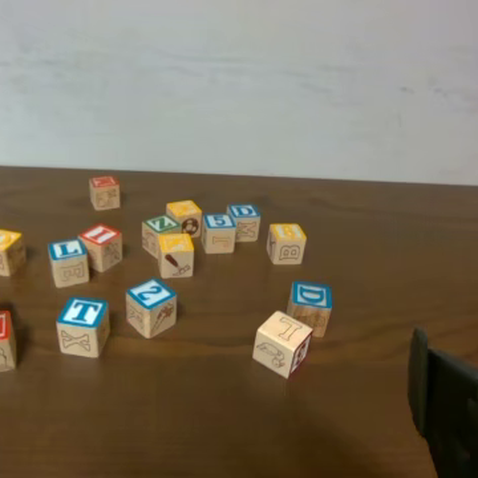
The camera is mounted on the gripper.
### A sideways reach starts at the yellow-faced cube near (0, 246) and ends at the ball block near (283, 333). Which image direction is that, right or left?
A. left
B. right
B.

### Which piece, right or left, would the yellow-faced cube near (0, 246) land in if the picture were sliced top to bottom at a point between the ball block near (283, 333) and the yellow-faced cube near (0, 246)?
A. right
B. left
B.

